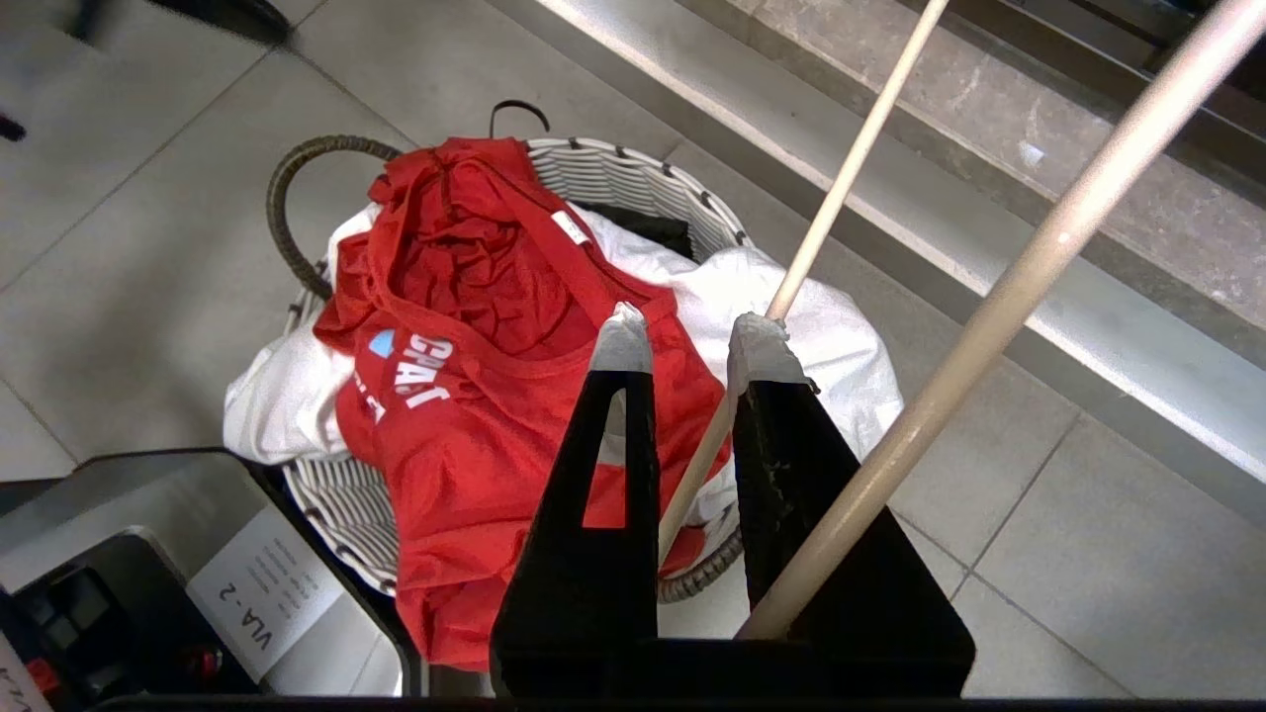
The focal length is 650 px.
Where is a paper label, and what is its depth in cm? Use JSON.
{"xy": [265, 586], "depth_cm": 51.1}
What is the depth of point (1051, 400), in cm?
72.6
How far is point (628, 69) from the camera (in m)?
0.826
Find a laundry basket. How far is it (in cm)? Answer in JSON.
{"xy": [595, 171], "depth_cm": 51.4}
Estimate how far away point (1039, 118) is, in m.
0.530
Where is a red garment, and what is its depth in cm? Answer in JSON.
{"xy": [468, 310], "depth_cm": 41.8}
